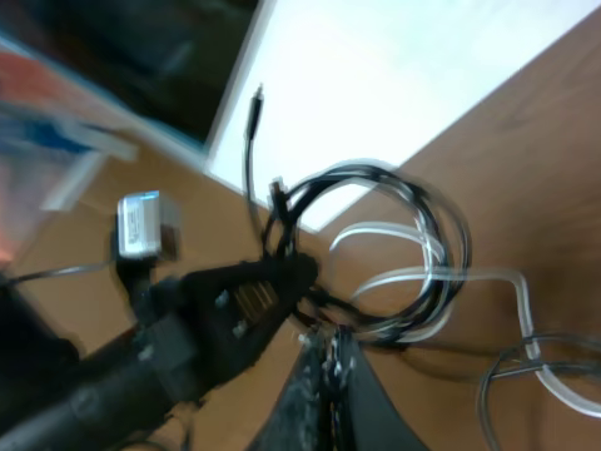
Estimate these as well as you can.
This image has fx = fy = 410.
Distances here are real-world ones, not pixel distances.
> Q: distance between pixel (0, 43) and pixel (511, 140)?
1217 millimeters.
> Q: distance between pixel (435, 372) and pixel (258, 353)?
240 millimeters.
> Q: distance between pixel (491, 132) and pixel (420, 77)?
161 millimeters.
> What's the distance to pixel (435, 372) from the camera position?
396 millimeters.
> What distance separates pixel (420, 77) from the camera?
627 millimeters.
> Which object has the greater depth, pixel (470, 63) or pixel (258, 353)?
Pixel (470, 63).
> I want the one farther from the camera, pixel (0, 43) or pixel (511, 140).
Pixel (0, 43).
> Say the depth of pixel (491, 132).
529 millimeters.
